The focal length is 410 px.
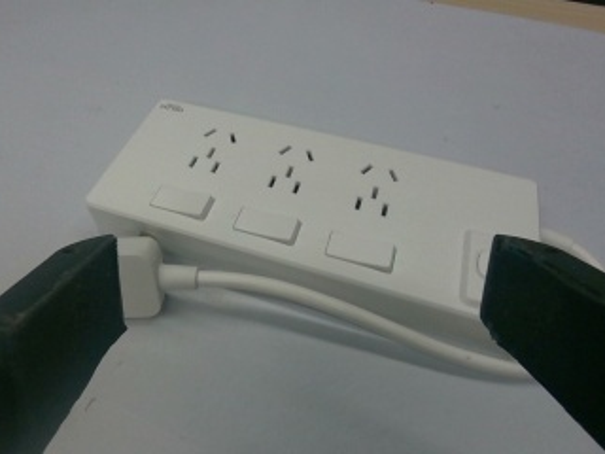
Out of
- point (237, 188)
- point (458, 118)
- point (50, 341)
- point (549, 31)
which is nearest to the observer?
point (50, 341)

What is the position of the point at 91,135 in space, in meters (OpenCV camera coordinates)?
(-0.138, -0.060, 0.256)

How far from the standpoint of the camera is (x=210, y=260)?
19.8 centimetres

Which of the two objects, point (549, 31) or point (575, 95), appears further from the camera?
point (549, 31)

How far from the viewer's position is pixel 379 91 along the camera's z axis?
29.1 cm

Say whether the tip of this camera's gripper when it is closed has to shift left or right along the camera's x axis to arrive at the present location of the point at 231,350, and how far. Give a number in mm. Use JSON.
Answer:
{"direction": "left", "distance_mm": 29}

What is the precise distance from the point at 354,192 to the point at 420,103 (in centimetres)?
11.7

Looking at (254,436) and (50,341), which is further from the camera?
(254,436)

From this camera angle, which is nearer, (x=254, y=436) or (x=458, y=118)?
(x=254, y=436)

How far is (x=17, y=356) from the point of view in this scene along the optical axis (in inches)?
2.27

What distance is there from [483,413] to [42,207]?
242 mm

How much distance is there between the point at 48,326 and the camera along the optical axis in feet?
0.210

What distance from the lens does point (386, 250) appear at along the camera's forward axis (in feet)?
0.607

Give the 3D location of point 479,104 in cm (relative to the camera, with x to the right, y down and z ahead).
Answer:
(11.7, -8.2, 28.7)

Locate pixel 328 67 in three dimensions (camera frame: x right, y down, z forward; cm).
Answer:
(1.8, -11.8, 30.6)

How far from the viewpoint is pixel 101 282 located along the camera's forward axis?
0.261ft

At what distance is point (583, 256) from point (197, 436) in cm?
19.4

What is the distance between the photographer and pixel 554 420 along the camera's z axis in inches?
6.83

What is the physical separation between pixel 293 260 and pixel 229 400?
65 millimetres

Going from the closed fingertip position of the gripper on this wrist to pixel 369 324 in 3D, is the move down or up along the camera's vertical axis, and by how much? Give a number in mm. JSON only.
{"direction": "down", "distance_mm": 35}

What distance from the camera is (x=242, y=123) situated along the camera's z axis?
232mm

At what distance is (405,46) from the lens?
325mm

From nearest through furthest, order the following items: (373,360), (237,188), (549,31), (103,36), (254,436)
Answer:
(254,436)
(373,360)
(237,188)
(103,36)
(549,31)

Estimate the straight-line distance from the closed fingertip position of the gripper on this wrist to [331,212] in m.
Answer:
0.087

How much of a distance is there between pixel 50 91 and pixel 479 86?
307mm

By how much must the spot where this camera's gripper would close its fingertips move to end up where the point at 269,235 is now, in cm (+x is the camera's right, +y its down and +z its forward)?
(-1.3, -0.3, 7.4)

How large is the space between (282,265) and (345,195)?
49 mm
